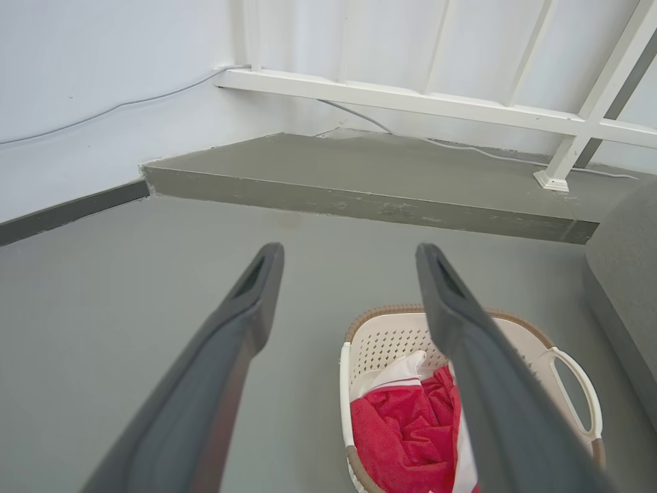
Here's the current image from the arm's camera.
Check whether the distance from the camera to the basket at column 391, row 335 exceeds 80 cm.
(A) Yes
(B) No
B
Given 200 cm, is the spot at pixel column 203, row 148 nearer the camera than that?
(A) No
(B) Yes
B
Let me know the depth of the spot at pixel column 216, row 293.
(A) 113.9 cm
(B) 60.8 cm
B
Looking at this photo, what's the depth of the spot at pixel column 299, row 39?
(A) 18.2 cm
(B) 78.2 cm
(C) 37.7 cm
B
